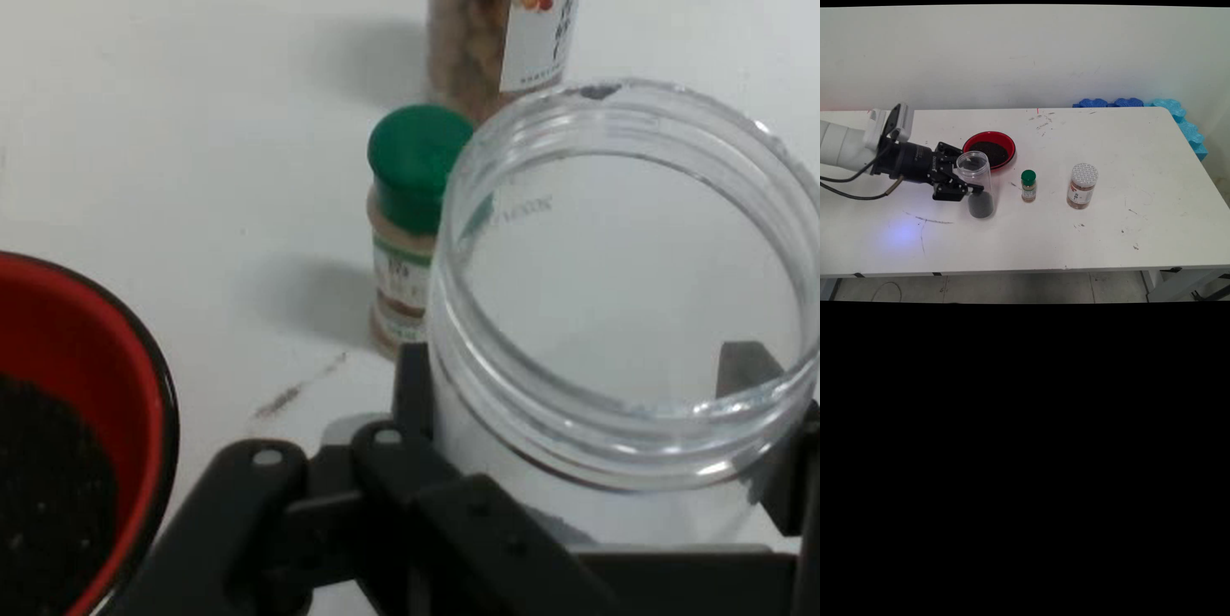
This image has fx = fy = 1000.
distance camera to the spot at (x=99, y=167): 43 cm.
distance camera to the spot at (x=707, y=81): 47 cm.
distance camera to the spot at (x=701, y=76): 47 cm.
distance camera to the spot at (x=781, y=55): 48 cm.
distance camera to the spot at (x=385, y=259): 33 cm.
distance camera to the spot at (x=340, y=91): 46 cm.
